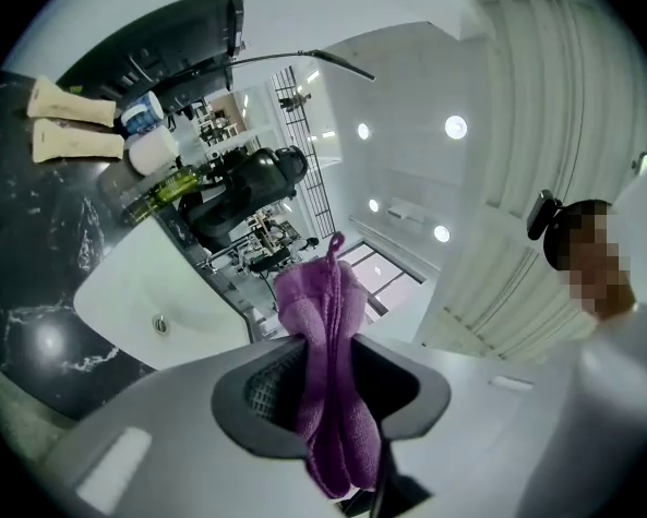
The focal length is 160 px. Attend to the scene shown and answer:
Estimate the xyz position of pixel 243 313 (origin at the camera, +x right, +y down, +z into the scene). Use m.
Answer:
(-0.281, 0.194, 0.539)

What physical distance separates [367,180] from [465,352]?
5.858m

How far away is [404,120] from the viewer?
3.185 meters

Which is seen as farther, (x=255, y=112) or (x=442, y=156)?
(x=255, y=112)

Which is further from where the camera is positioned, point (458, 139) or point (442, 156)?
point (442, 156)

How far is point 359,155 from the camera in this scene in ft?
16.821

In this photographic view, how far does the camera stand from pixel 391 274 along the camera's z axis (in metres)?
5.597

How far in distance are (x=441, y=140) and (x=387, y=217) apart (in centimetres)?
318.4

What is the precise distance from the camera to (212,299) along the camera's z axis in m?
0.400

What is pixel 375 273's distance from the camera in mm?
5804

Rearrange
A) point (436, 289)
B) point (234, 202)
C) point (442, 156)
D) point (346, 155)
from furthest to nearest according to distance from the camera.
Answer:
point (346, 155), point (442, 156), point (436, 289), point (234, 202)

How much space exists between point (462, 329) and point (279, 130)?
676.5cm

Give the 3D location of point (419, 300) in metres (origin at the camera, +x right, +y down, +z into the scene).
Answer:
(2.647, 1.168, 4.105)

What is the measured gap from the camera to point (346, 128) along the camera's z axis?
15.141 ft

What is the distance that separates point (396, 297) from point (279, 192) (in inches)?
200.61

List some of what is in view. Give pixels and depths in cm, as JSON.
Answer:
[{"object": "purple cloth", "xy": [320, 325], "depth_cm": 10.1}]

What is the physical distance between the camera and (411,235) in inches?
199.71

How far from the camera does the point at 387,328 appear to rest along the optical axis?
383.5 centimetres
